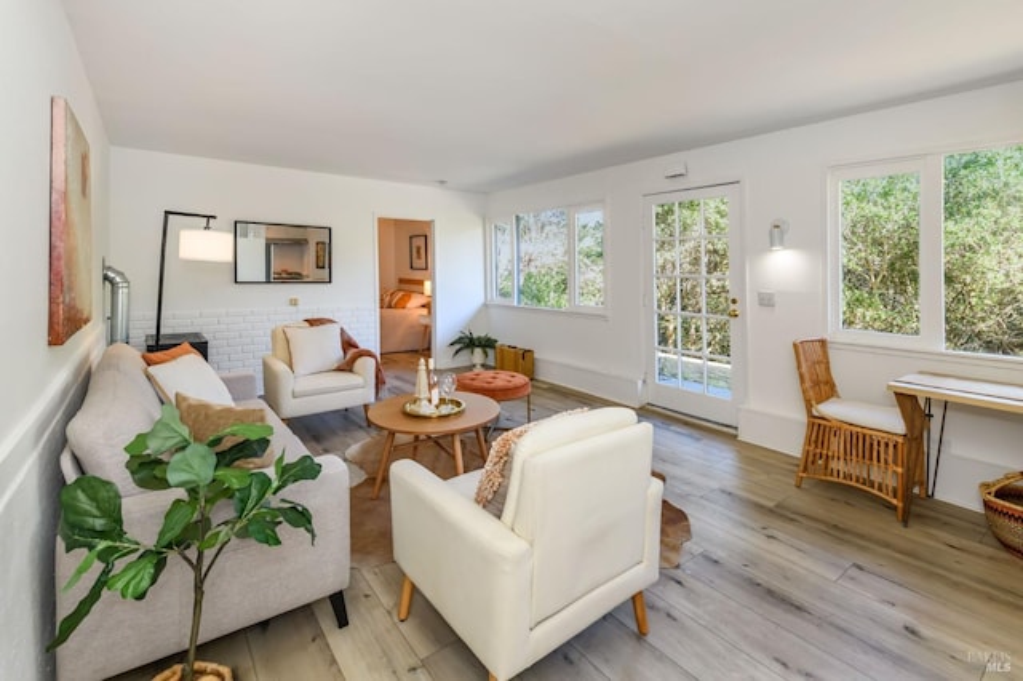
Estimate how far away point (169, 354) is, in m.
2.641
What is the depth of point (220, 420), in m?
1.881
